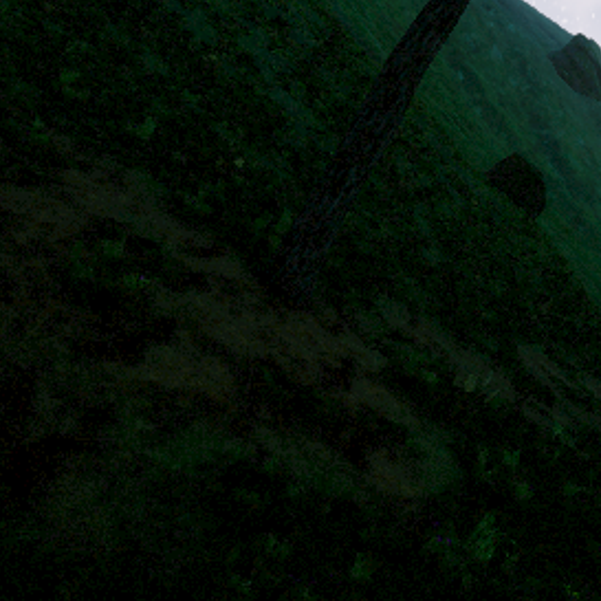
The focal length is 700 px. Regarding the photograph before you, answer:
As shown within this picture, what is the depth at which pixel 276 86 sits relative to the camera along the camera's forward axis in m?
22.8

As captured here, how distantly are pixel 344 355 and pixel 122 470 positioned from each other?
536 centimetres

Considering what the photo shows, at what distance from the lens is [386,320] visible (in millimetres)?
13690

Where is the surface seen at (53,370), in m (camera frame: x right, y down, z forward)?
(-1.59, 0.49, 5.13)

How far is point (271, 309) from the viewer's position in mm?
9608

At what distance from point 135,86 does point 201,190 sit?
17.2 ft

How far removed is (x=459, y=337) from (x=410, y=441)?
28.6ft

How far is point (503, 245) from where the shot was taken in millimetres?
29788

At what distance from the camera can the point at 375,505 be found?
5384 millimetres

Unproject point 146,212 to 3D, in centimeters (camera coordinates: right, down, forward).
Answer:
(-202, -120, 1045)

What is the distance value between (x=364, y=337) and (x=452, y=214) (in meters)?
16.4

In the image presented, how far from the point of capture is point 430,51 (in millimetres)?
10404

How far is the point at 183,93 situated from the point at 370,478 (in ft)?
44.1

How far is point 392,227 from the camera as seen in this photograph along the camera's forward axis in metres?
20.2

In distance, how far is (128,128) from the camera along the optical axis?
42.9 ft

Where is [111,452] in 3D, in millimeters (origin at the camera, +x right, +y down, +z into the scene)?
(-1096, 938, 4553)

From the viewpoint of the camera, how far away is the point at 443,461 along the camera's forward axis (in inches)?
294
